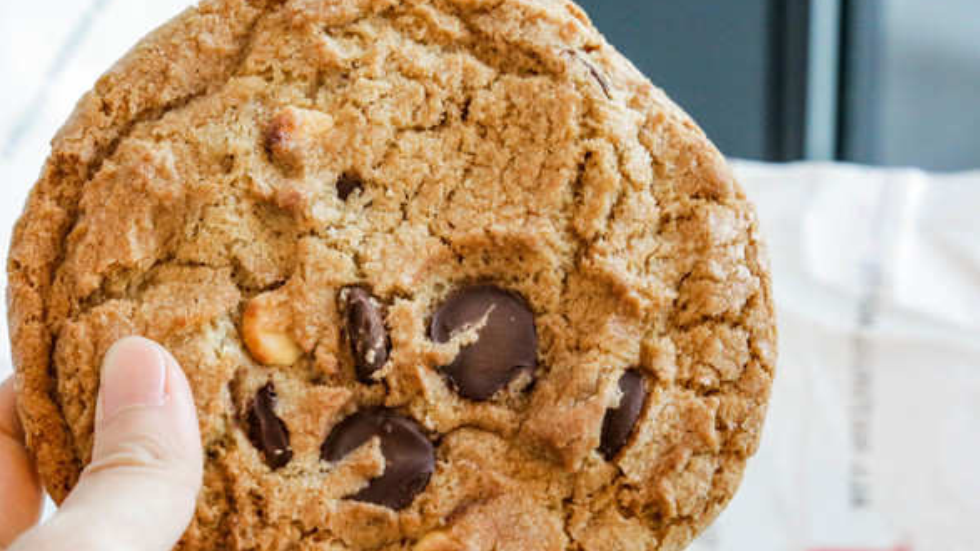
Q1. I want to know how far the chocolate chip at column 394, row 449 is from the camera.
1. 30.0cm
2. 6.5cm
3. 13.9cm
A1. 1

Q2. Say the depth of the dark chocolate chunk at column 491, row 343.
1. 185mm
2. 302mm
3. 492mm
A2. 2

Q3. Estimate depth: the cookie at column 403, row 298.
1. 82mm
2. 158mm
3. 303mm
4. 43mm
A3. 3

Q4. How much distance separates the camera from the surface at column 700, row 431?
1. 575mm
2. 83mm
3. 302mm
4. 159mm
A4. 3

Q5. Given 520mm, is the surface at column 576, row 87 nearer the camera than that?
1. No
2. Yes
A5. 2

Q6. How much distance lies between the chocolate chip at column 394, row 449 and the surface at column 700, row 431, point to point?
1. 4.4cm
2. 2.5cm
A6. 1

